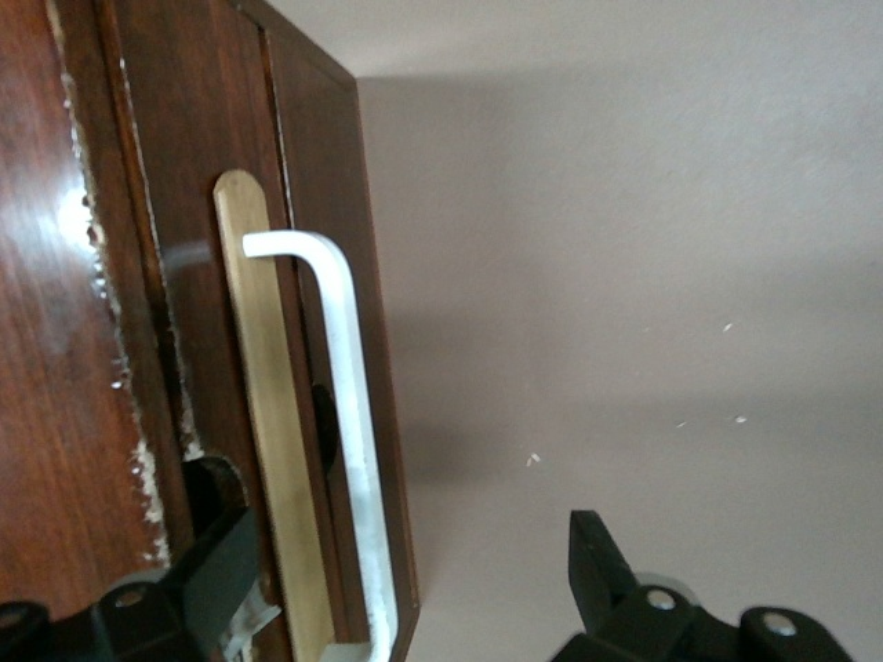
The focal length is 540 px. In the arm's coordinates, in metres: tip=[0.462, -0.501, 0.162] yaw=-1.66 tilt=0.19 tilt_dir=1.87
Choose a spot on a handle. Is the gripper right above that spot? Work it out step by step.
Handle: at (360, 458)
Spot straight below the gripper: (477, 392)
Gap right in the image ≈ -0.021 m
Gap up in the image ≈ 0.019 m, ignoring height (the point only appears below the landing spot because of the viewpoint)
Image right, in the arm's axes = (cos(yaw), sin(yaw)) = (cos(-1.66), sin(-1.66)) = (-0.089, -0.996)
Image up, in the arm's axes = (-sin(yaw), cos(yaw)) = (0.996, -0.089)
Move = gap right * image right + gap up * image up = -0.021 * (-0.089, -0.996) + 0.019 * (0.996, -0.089) = (0.021, 0.019) m
New position = tip + move = (0.462, -0.501) + (0.021, 0.019) = (0.483, -0.482) m
Distance to move = sqrt(0.021^2 + 0.019^2) = 0.028 m
Lined up (within 0.02 m)? 0.028 >= 0.02, so no
